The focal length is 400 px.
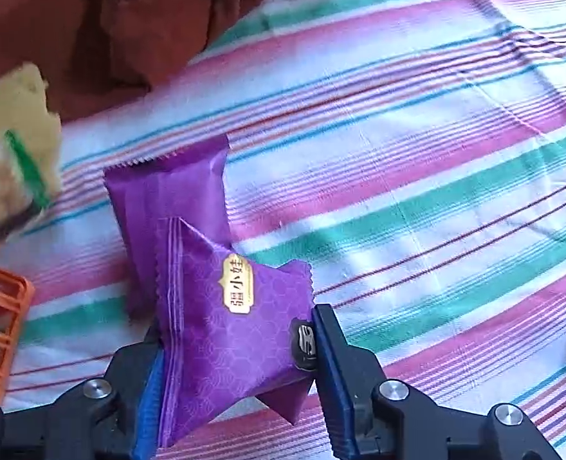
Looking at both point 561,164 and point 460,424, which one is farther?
point 561,164

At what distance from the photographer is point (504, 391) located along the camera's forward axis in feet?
0.49

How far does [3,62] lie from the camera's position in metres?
0.20

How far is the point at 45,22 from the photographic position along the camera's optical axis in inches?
7.65

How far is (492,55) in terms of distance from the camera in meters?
0.21

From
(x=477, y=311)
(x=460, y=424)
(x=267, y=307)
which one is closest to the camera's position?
(x=460, y=424)

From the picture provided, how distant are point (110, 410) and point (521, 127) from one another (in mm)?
229

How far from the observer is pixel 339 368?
0.305 ft

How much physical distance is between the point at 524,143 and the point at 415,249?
0.09 metres

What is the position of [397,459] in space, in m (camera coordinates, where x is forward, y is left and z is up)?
(0.065, -0.023, -0.044)

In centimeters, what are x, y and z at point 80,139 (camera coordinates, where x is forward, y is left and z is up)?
(20.8, 11.9, 5.2)

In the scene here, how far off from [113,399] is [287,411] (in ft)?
0.21

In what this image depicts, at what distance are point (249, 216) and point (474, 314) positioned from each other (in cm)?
11.5

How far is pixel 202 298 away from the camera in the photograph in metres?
0.10

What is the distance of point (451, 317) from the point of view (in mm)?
163

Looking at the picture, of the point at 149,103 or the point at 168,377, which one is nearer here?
the point at 168,377

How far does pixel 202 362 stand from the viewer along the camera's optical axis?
0.09m

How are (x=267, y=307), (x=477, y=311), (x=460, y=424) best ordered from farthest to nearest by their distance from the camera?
(x=477, y=311) → (x=267, y=307) → (x=460, y=424)

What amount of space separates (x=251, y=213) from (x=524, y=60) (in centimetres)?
19.9

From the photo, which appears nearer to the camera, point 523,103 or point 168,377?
point 168,377

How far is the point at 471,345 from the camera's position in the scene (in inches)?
6.24

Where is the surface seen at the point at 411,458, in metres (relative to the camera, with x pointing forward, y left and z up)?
(0.063, -0.025, -0.043)

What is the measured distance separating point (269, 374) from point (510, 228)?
0.14 meters
